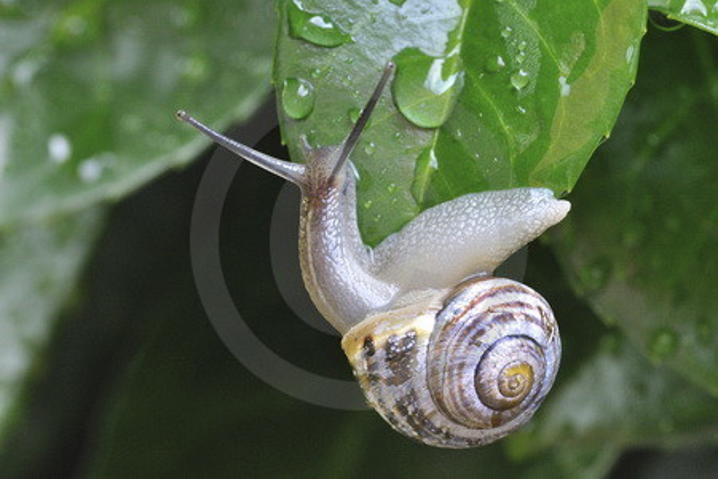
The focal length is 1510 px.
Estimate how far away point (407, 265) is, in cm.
16.1
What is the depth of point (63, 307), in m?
0.198
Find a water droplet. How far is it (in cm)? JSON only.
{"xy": [426, 87], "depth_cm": 14.0}
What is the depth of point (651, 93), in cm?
16.2
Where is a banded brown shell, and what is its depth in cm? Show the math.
Position in the image: (458, 361)
Edges: (359, 379), (559, 342)
Apparent size = √((559 - 359)² + (379 - 342)²) = 203 px
Real size ≈ 2.1 cm
Distance from the camera = focal length · real size / apparent size = 1510 · 2.1 / 203 = 15.6 cm
